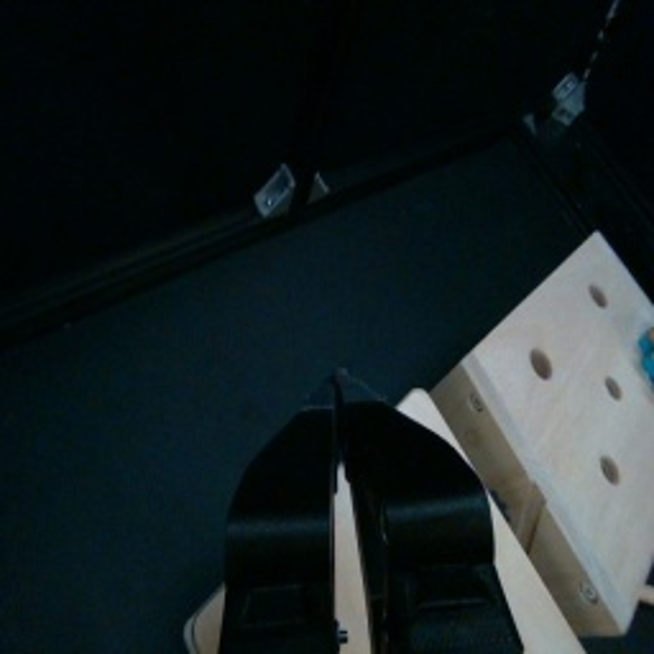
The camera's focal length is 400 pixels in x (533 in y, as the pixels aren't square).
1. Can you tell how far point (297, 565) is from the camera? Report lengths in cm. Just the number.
6.9
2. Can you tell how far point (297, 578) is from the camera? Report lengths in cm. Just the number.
6.9
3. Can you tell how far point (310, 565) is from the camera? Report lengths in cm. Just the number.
6.9
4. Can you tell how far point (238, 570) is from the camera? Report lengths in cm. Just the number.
6.9
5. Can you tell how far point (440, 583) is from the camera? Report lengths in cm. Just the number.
7.1
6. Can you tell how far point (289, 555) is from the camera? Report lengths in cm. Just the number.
6.9
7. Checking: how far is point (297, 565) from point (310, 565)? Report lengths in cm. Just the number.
0.2
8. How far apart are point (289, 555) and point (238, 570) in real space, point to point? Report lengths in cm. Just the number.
0.9
